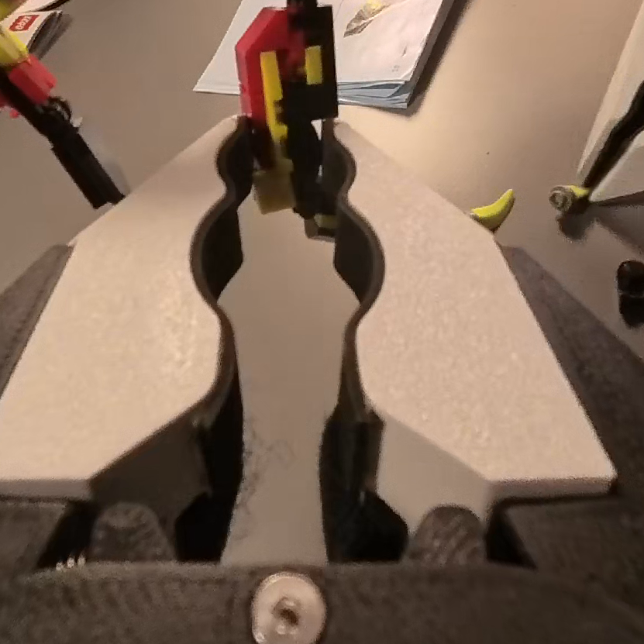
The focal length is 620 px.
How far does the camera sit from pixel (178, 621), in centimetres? 5.6 cm
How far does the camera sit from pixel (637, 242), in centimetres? 18.1 cm
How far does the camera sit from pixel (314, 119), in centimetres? 12.9 cm
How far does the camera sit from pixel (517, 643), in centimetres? 5.6 cm
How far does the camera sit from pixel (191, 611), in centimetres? 5.6 cm
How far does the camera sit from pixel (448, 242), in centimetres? 9.7 cm
